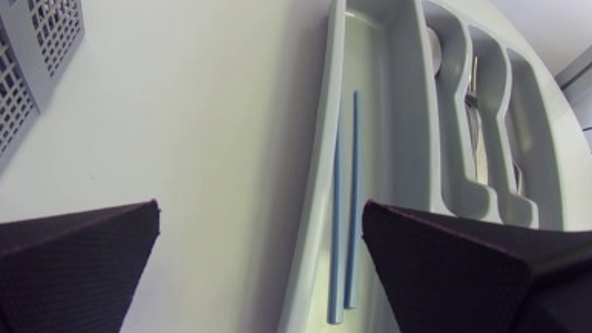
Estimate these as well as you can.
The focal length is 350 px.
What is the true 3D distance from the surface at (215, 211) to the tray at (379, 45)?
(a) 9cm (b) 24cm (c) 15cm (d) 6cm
b
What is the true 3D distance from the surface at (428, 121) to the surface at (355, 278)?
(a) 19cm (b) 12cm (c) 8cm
b
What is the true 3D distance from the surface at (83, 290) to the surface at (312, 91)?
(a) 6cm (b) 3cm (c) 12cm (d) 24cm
d
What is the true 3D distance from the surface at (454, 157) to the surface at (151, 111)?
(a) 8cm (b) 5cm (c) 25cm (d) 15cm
c
